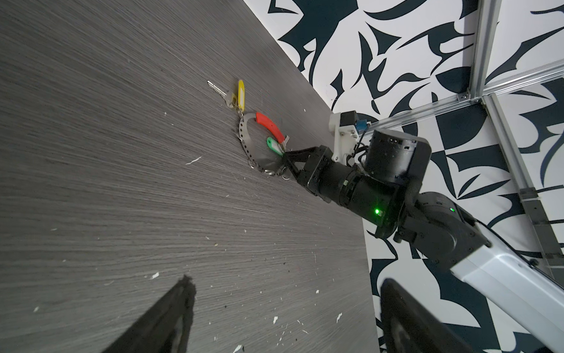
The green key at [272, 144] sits 0.396 m from the camera.
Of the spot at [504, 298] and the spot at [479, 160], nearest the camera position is the spot at [504, 298].
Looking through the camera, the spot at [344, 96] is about 0.725 m away.
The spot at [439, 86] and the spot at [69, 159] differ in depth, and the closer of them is the spot at [69, 159].
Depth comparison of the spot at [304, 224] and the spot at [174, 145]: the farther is the spot at [304, 224].
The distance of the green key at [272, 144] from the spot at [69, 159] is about 0.275 m.
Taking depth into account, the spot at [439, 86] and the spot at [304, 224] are 0.652 m apart.
